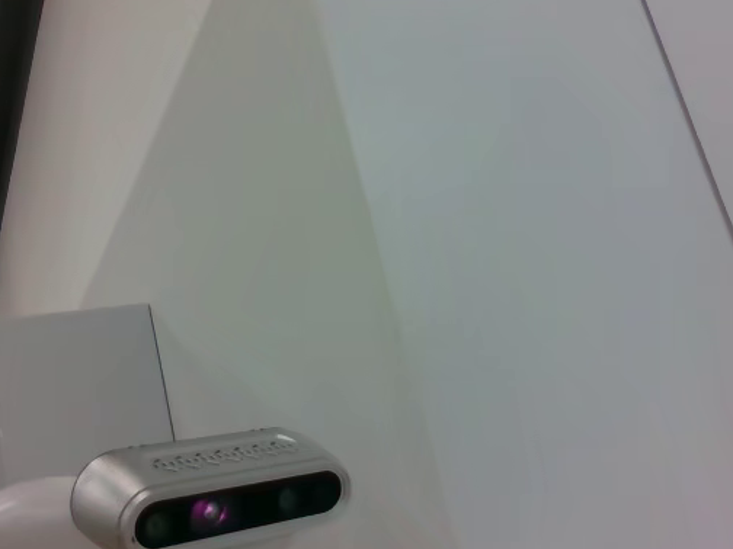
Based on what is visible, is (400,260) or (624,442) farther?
(400,260)

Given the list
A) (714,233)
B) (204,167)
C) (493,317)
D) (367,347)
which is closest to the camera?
(714,233)

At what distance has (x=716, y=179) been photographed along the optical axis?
55.8 cm

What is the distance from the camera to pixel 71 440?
2.07 meters

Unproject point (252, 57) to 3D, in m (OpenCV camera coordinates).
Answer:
(-0.173, -0.329, 1.346)

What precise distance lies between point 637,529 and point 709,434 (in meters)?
0.11

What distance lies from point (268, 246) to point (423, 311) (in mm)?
543

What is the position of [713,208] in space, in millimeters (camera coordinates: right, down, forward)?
(220, -42, 561)

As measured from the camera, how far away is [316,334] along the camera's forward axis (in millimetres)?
1252

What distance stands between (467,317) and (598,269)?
0.598ft

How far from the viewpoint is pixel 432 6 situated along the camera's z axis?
825 mm

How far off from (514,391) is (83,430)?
156.1 centimetres

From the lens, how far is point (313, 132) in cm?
118.3

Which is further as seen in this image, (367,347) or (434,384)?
(367,347)

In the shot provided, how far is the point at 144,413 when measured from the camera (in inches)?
82.69

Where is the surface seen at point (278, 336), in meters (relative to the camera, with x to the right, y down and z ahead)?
(-0.138, 0.097, 1.382)

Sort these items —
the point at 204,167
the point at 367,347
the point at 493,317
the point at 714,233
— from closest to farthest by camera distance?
1. the point at 714,233
2. the point at 493,317
3. the point at 367,347
4. the point at 204,167

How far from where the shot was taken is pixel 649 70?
0.60m

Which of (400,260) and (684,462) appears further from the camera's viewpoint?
(400,260)

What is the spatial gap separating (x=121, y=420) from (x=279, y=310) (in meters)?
0.90

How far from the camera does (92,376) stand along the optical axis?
2.13 metres

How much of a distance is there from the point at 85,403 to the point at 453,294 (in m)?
1.50

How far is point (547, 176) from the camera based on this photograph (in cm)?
69.7
